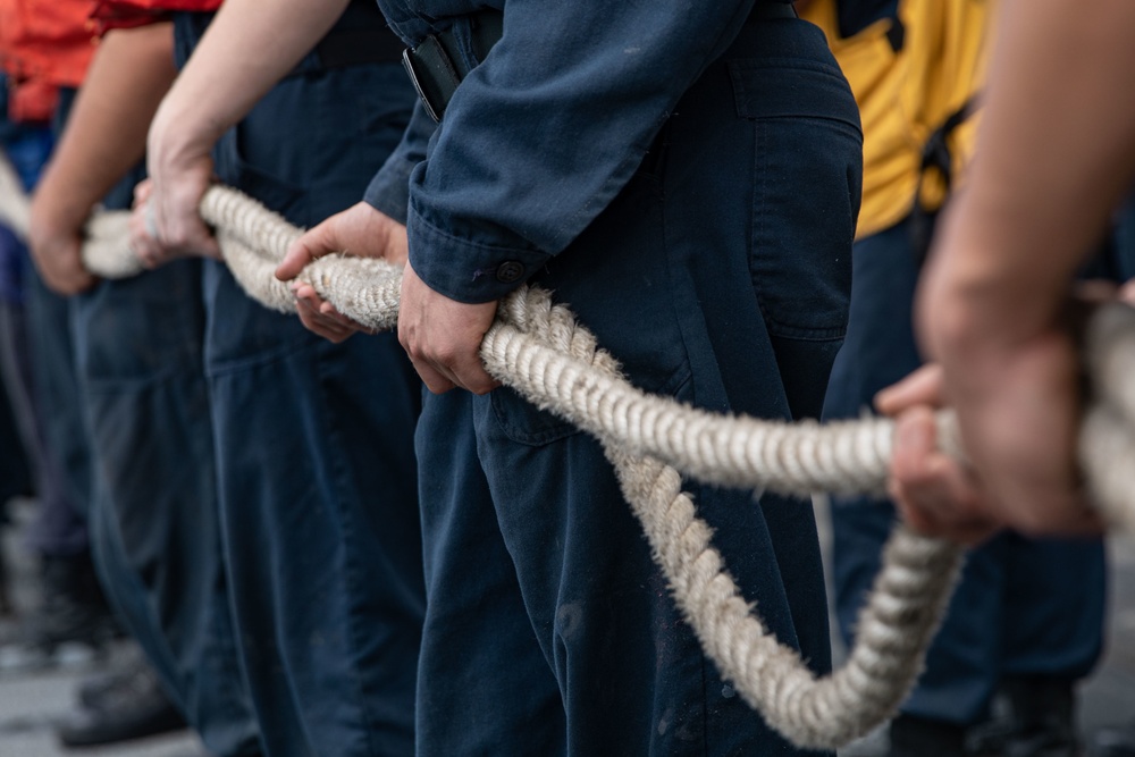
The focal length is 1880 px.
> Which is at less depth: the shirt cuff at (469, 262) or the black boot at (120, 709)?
shirt cuff
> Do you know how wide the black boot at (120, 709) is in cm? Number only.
11
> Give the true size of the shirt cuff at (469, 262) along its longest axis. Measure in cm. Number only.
11
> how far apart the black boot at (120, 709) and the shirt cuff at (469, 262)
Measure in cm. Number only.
177
